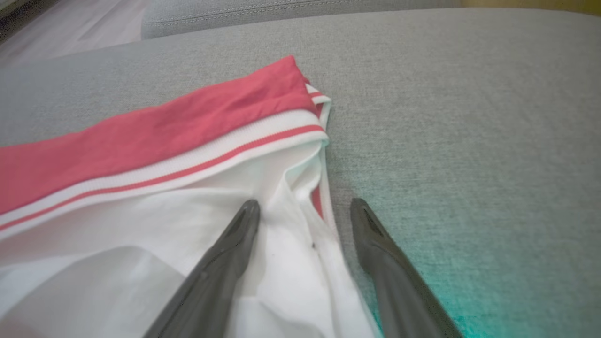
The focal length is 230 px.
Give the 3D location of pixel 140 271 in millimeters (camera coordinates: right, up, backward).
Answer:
(-63, -32, -89)

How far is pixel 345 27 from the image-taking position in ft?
0.630

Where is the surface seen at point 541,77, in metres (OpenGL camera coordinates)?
(0.147, 0.068, -0.134)

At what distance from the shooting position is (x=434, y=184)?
0.099 m

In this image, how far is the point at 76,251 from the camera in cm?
9.3

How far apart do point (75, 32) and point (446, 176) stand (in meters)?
2.083

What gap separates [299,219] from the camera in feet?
0.296

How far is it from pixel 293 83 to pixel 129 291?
0.115m

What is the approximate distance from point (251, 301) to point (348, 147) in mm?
79

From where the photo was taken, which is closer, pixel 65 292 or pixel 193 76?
pixel 65 292

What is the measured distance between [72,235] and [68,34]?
6.564 ft

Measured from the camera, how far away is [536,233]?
0.085 metres

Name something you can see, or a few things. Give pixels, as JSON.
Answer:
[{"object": "garment", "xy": [164, 136]}]

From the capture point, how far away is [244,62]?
166 millimetres

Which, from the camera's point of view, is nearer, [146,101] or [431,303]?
[431,303]

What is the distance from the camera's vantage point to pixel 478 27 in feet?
0.573

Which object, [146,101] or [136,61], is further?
[136,61]

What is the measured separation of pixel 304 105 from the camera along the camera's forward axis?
108 millimetres
